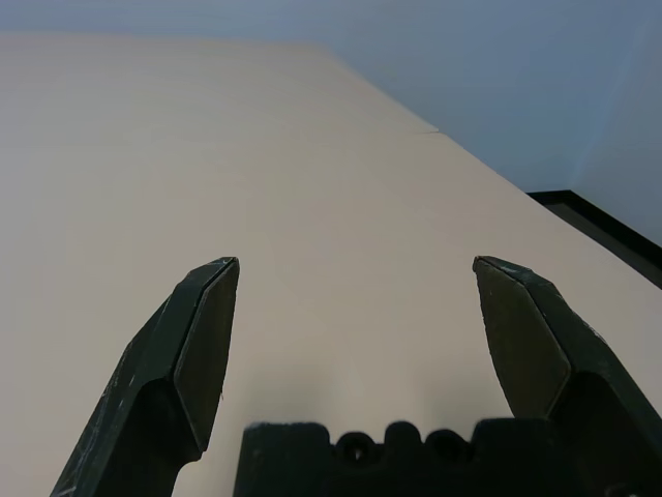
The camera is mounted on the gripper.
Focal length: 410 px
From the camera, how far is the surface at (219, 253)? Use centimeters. 25
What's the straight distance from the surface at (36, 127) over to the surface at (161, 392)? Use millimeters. 435
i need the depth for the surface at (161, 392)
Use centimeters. 7
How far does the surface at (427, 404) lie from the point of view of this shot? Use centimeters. 17
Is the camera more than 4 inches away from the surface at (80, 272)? Yes.
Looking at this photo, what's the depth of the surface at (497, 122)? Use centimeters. 117
